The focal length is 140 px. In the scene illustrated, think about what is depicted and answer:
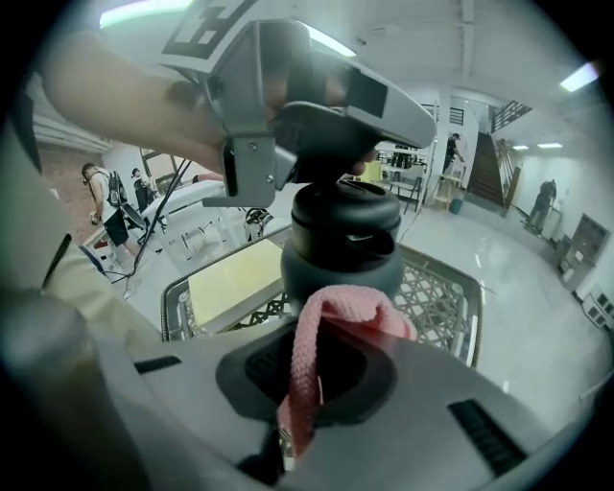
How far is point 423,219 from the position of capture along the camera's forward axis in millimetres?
1946

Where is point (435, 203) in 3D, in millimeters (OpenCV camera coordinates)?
(2587, -884, 2410)

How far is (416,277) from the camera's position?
0.308 metres

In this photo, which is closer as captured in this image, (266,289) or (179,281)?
(266,289)

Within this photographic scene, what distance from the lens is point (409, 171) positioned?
6.687 ft

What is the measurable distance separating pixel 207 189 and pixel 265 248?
89.1 cm

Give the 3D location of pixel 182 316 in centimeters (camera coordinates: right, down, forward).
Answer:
(-28.4, 15.8, 24.2)

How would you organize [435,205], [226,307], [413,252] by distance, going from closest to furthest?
[226,307], [413,252], [435,205]

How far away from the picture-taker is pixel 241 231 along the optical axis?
2.013 m

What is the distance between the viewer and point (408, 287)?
290 mm

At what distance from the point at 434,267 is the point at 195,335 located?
0.587m

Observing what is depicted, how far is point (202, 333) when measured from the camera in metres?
0.219

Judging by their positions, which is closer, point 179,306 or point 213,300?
point 213,300

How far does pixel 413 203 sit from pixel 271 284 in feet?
10.327

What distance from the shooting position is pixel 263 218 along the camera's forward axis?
1256 millimetres

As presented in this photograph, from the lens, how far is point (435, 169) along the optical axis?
81.78 inches

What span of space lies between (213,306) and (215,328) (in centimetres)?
3.9

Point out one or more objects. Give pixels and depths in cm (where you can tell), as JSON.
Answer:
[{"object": "dark grey kettle", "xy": [343, 245]}, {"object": "pink cloth", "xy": [305, 354]}, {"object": "yellow sheet", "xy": [235, 278], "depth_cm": 26.8}]
